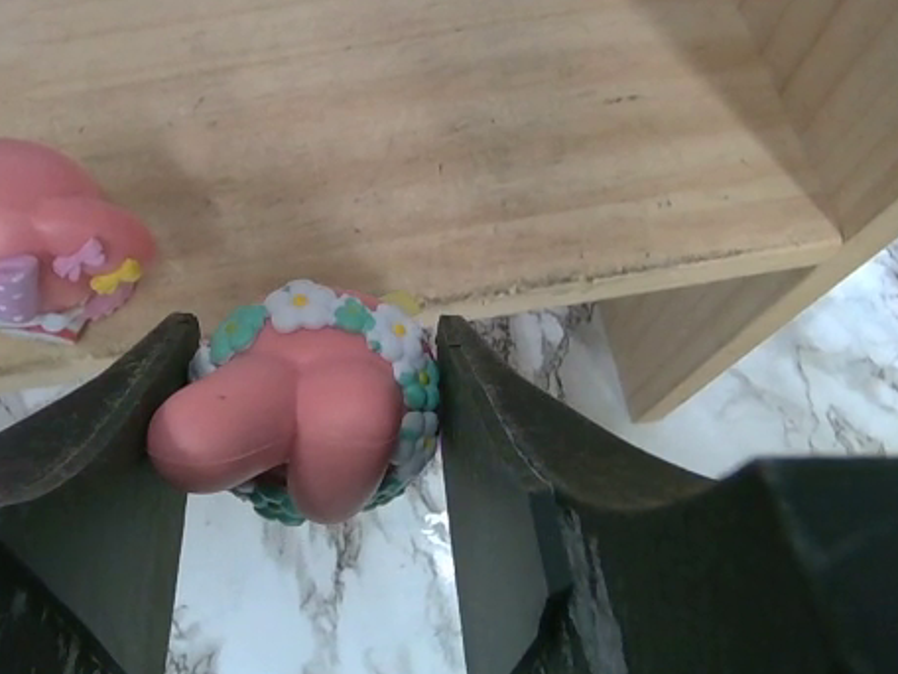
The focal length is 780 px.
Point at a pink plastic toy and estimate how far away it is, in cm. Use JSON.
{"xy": [308, 412], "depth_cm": 10.8}
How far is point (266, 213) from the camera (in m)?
0.205
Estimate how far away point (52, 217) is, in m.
0.151
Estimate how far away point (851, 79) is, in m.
0.176
